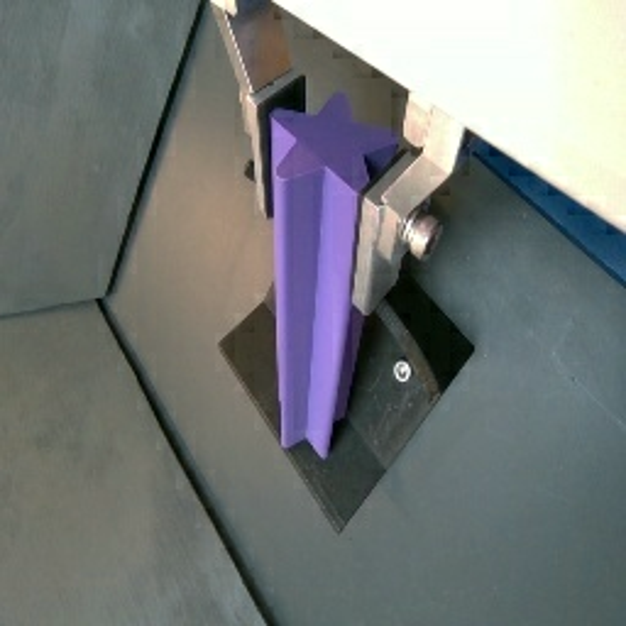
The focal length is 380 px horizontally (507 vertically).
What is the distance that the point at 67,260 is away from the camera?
1.202ft

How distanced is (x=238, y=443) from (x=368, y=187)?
9.32 inches

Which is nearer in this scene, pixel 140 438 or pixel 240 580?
pixel 240 580

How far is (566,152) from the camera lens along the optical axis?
63 mm

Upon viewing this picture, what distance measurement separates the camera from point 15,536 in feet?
1.044

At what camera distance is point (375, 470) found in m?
0.233

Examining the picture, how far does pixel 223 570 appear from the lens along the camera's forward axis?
308 millimetres

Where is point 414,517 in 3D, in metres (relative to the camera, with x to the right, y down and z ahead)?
(0.067, 0.094, 0.234)

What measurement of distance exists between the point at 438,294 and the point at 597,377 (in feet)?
0.260

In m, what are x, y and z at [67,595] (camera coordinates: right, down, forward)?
(-0.191, 0.170, 0.302)

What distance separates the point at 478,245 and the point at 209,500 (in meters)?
0.266

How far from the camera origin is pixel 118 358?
0.375 m

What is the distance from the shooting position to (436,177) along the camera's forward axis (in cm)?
10.0

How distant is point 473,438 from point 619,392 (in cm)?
6.8

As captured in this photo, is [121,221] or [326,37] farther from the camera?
[121,221]

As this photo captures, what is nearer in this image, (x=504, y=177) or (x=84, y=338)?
(x=504, y=177)

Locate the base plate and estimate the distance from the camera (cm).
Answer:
(370, 416), 23.6 cm

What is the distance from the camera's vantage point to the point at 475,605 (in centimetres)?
21.8
